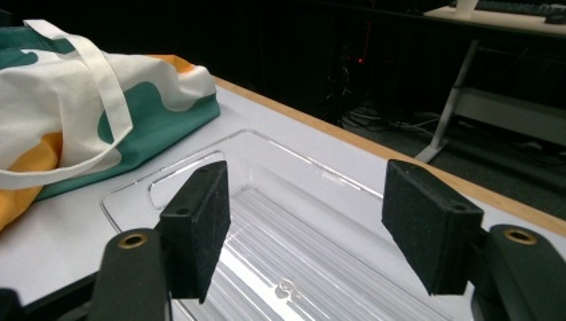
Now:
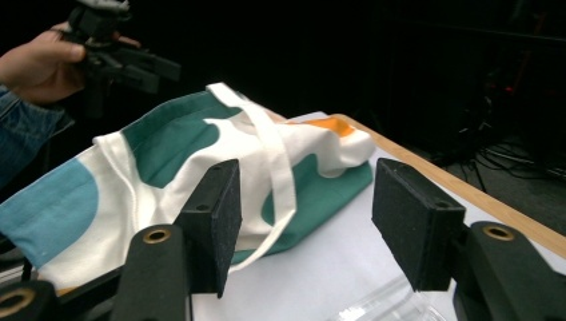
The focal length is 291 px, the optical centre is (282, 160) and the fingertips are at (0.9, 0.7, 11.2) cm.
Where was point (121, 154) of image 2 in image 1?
out of view
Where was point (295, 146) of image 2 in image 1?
[126, 71]
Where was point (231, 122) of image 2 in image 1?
[54, 53]
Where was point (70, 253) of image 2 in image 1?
out of view
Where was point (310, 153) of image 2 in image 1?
[145, 80]
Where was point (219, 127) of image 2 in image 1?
[38, 55]
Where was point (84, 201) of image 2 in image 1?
out of view
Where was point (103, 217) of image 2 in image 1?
out of view
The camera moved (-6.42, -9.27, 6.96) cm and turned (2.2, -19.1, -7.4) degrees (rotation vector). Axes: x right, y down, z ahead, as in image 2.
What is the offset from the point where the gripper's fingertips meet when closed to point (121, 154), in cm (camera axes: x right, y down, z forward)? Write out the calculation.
Same point in image 1: out of view, so can't triangulate
Depth ≈ 26.3 cm
Right of the camera ≈ -14.7 cm
Down from the camera ≈ -0.5 cm
Offset = (right, down, depth) − fingertips = (-14.7, -0.5, 26.3) − (0.9, 0.7, 11.2) = (-15.6, -1.2, 15.1) cm
Is that point where the fingertips would close? no
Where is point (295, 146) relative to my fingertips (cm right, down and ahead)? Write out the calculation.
Same point in image 1: (126, 71)
Lens distortion: small
With the camera's turn undone = (126, 71) rotated by (-2.2, 19.1, 7.4) degrees = (246, 80)
Parallax in y = 80 − 146 = -66 px
Pixels from centre = 80 − 160 = -80 px
Depth = (focal length × move down − pixels from centre × move ahead) / parallax = (291 × (-9.27) − (-80) × 6.96) / (-66) = (-2697.57 − (-556.8)) / (-66) = -2140.77 / (-66) = 32.4 cm
Right of the camera = (x − centre x) × depth / focal length = (295 − 282) × 32.4 / 291 = 1.4 cm
Down from the camera = (y − centre y) × depth / focal length = (146 − 160) × 32.4 / 291 = -1.6 cm
Offset = (right, down, depth) − fingertips = (1.4, -1.6, 32.4) − (0.9, 0.7, 11.2) = (0.5, -2.3, 21.2) cm
Is that point where the fingertips would close? no
